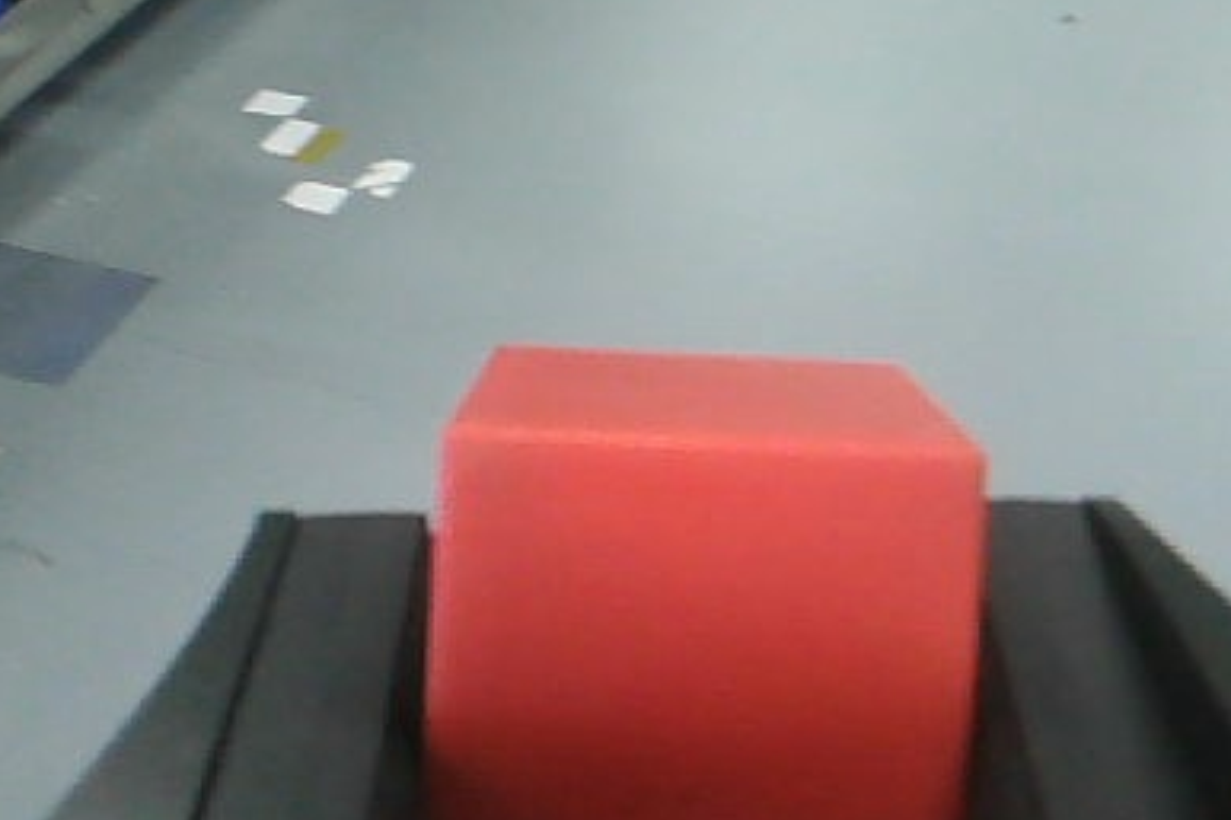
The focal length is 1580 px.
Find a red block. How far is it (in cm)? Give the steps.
Pixel: (709, 559)
Edges: (432, 650), (974, 673)
Span in pixels = √((974 − 432)² + (673 − 650)²) = 542 px
Actual span ≈ 3.4 cm
Depth = focal length × actual span / span in pixels = 1580 × 3.4 / 542 = 9.9 cm
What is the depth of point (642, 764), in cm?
10.0
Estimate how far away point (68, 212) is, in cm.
186.3
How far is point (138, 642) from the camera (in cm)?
137.6
